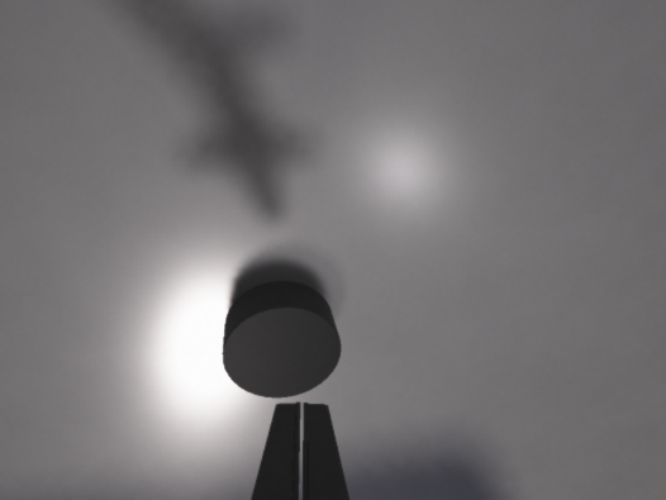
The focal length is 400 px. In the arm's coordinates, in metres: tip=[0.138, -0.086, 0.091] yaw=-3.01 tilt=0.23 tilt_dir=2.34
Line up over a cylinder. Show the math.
Cylinder: at (280, 339)
Where the gripper would land: (282, 278)
Error right in the image ≈ -0.003 m
Error up in the image ≈ -0.021 m
Image right, in the arm's axes = (cos(yaw), sin(yaw)) = (cos(-3.01), sin(-3.01)) = (-0.991, -0.131)
Image up, in the arm's axes = (-sin(yaw), cos(yaw)) = (0.131, -0.991)
Move = error right × image right + error up × image up = -0.003 × (-0.991, -0.131) + (-0.021) × (0.131, -0.991) = (0.000, 0.021) m
Target = tip + move = (0.138, -0.086) + (0.000, 0.021) = (0.138, -0.065) m
Distance to move = √(0.000² + 0.021²) = 0.021 m
Lined up to begin with (within 0.02 m)? 0.021 ≥ 0.02, so no
